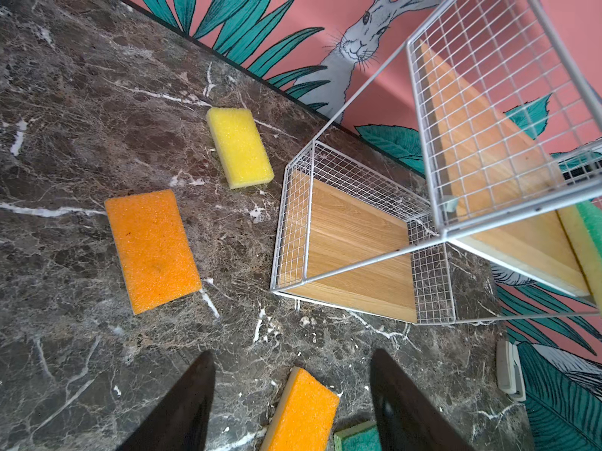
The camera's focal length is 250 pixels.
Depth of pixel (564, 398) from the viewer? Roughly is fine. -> That's 62 cm.
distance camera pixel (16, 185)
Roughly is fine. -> I'd estimate 24 cm.
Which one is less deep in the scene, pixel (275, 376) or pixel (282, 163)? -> That would be pixel (275, 376).
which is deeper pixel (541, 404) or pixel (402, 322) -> It's pixel (541, 404).
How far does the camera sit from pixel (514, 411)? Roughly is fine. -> Somewhere near 58 cm.
